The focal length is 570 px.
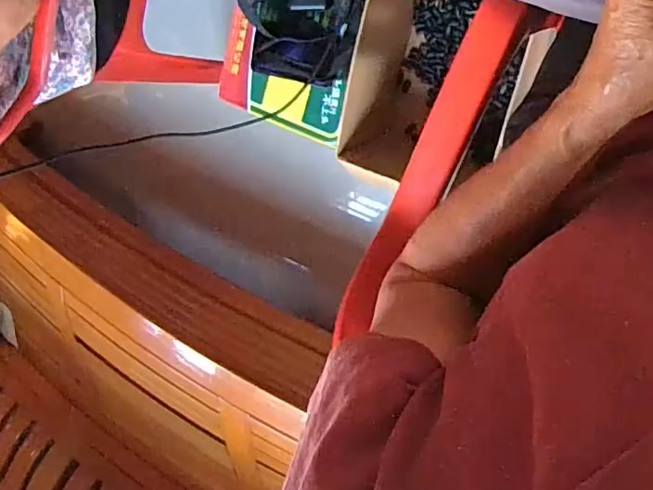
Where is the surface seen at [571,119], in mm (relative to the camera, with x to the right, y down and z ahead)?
(116, -60, 250)

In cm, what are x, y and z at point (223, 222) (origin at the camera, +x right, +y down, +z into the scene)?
(-23.4, -4.2, 126.8)

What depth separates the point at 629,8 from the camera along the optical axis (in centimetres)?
20.3

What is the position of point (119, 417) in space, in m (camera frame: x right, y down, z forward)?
(-0.478, 0.369, 1.147)

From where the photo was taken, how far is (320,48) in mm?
856

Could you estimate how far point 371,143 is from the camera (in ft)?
3.018

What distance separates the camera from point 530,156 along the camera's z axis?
0.282 metres

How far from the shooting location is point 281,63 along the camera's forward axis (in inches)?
35.48

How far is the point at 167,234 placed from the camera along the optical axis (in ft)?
4.214

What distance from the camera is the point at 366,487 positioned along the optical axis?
19.7 centimetres

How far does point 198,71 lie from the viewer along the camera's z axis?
3.267ft

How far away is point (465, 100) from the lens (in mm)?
388
